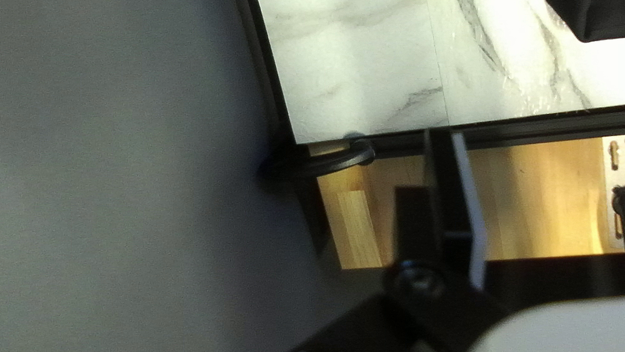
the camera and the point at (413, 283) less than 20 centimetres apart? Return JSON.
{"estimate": true}
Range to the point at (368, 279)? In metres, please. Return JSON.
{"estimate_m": 0.768}
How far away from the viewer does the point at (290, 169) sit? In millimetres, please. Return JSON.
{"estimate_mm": 649}
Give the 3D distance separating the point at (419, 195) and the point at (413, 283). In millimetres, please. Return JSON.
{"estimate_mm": 32}
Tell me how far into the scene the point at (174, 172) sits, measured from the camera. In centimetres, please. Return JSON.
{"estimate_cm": 52.6}
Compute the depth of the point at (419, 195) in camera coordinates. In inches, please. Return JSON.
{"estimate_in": 5.1}
